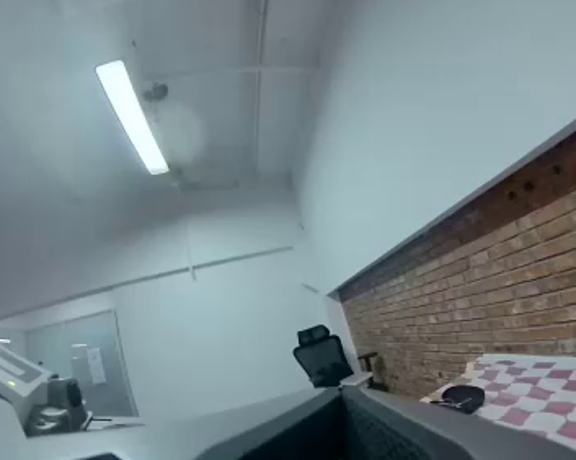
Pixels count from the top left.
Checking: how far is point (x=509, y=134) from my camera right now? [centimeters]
53.6 cm
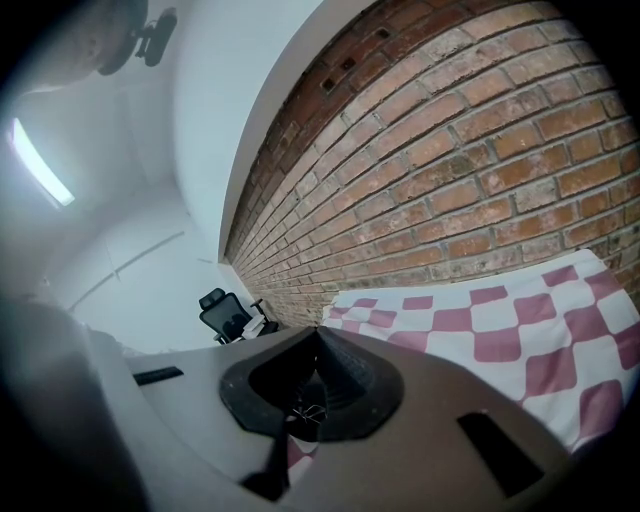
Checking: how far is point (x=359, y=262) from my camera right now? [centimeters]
51.7 cm
